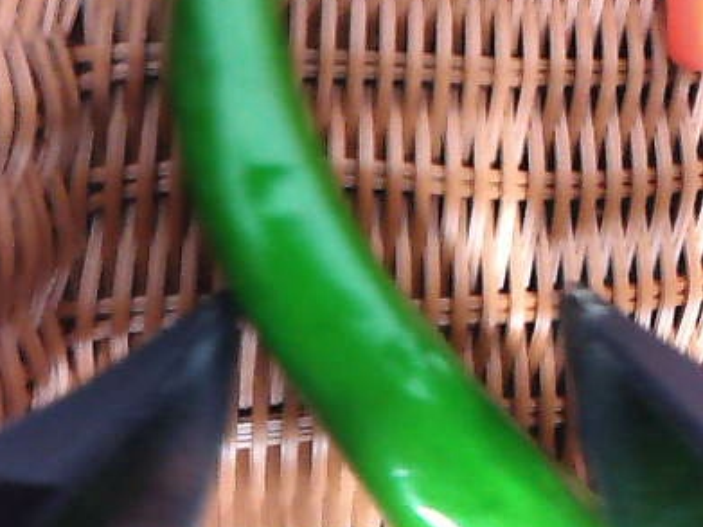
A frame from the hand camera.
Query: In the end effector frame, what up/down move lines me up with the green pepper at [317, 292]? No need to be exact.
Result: up 1cm
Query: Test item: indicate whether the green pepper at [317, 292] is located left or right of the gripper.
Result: left
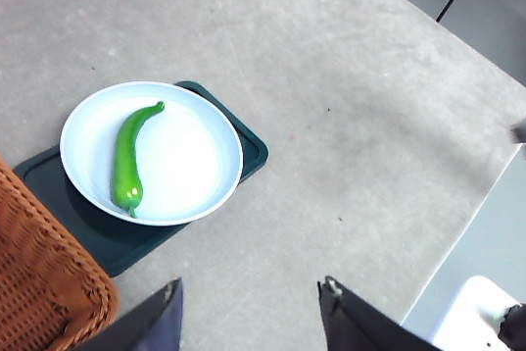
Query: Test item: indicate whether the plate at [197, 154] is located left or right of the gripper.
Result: left
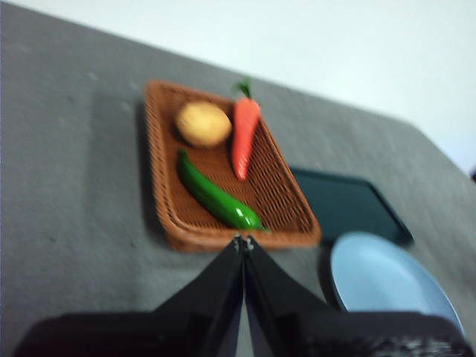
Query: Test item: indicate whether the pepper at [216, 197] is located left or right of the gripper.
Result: left
